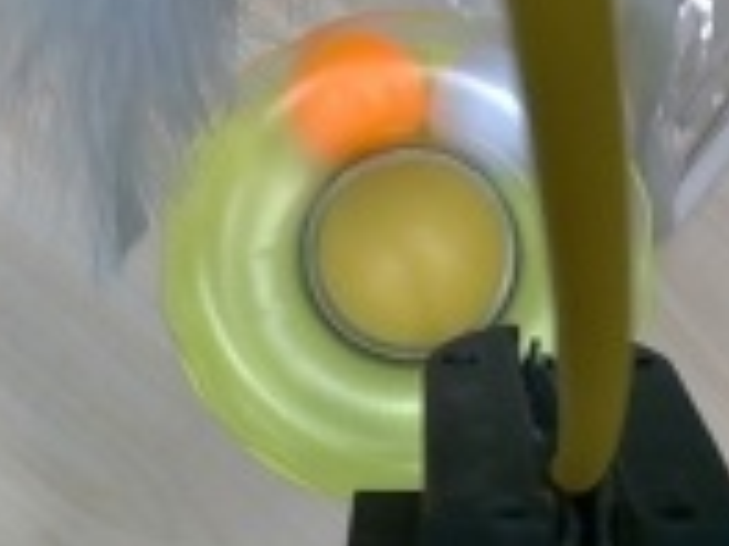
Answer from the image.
Q: Which is closer: the surface at (532,499), the orange ball?
A: the surface at (532,499)
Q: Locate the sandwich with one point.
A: I don't see any sandwich in this image.
Q: Please compute the straight-line distance between the surface at (19,300) and the surface at (306,223). (in millimeters)
A: 237 millimetres
